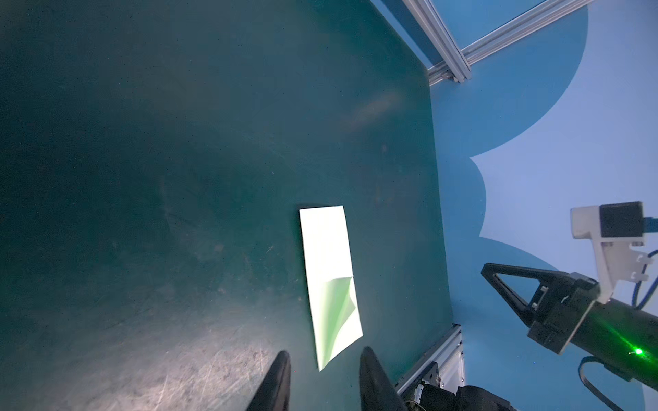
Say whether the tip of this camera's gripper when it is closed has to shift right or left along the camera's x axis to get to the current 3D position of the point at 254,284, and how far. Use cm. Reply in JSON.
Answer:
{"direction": "left", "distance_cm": 7.6}

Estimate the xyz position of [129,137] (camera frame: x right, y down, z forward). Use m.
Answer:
(-0.155, -0.059, 0.181)

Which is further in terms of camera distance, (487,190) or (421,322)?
(487,190)

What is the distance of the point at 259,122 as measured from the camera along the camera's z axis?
0.264 m

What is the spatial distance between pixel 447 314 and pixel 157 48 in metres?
0.746

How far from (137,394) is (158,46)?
0.871 ft

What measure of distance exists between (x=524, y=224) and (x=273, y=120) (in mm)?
627

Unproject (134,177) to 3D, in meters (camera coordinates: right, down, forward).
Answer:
(-0.151, -0.030, 0.181)

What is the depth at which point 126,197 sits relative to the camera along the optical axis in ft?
0.579

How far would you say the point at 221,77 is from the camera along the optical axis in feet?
0.774

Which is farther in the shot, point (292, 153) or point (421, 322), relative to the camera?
point (421, 322)

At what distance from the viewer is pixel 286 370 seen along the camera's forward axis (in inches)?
3.16

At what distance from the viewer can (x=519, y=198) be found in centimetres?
56.2

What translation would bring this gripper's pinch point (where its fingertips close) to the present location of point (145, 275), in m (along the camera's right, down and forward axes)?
(-0.142, -0.008, 0.087)

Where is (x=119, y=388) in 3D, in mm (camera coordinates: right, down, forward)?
(-150, 115, 166)

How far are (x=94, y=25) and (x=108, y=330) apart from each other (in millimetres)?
211

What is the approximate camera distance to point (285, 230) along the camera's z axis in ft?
0.909

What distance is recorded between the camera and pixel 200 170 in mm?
215

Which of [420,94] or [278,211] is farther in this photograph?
[420,94]

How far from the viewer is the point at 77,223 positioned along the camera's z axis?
0.158m

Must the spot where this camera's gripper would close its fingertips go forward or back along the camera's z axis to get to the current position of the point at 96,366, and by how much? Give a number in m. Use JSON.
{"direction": "forward", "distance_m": 0.065}

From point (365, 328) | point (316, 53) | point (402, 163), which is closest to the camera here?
point (316, 53)

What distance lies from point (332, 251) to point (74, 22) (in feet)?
1.010

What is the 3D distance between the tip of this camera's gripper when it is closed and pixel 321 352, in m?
0.237

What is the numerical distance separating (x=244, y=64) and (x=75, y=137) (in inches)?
6.49

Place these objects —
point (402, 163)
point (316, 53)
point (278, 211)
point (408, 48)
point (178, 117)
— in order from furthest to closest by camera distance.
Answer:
point (408, 48)
point (402, 163)
point (316, 53)
point (278, 211)
point (178, 117)

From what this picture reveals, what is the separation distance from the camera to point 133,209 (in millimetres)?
179
